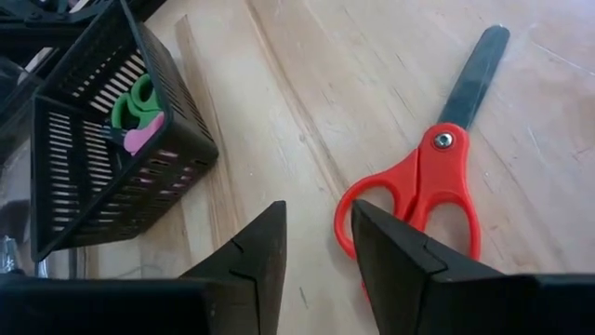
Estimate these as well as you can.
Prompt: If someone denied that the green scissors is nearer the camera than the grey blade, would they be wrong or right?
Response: right

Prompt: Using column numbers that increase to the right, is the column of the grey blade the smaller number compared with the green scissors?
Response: no

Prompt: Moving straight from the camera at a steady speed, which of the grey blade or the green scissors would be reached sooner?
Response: the grey blade

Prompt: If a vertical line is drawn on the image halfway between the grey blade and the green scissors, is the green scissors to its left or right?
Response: left

